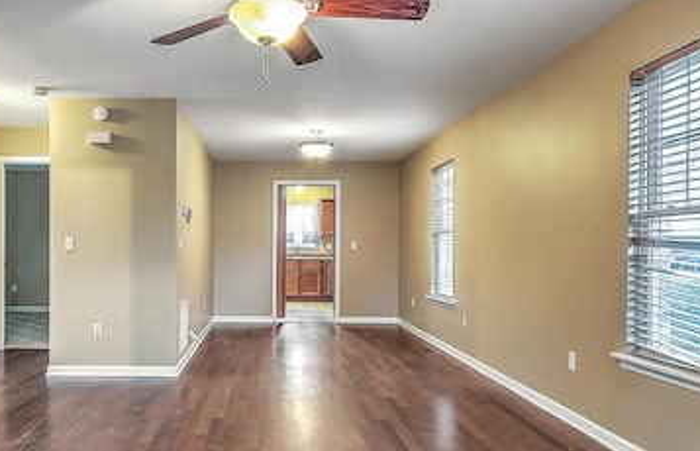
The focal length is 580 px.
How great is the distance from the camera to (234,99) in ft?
16.2

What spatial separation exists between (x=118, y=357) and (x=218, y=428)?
5.68 ft

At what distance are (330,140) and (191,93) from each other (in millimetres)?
2569

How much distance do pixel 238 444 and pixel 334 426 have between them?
679mm

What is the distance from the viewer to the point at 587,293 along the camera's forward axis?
380 cm

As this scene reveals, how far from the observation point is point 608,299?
3.58 meters

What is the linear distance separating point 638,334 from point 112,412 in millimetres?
3196

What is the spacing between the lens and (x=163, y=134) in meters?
4.86

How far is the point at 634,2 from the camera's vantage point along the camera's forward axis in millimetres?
3317

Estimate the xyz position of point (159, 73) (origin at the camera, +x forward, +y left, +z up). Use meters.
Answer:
(4.13, 1.41, 1.12)

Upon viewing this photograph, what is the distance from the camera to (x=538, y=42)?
12.6 ft

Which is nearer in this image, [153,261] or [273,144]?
[153,261]

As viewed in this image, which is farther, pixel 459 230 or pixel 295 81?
pixel 459 230

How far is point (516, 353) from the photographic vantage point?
15.7 ft

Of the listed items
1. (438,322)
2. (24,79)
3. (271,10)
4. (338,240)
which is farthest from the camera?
(338,240)

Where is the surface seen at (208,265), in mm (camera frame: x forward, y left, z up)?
(7719, 1942, -546)

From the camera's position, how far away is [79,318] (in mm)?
4741

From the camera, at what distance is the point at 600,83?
12.1ft

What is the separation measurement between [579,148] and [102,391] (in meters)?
3.78

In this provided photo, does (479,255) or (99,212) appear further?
(479,255)

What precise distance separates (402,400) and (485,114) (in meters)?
2.67

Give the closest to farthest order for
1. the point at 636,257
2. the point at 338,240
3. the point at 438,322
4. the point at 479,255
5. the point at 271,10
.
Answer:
the point at 271,10, the point at 636,257, the point at 479,255, the point at 438,322, the point at 338,240

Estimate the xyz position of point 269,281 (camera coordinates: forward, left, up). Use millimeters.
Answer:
(8583, 1230, -830)
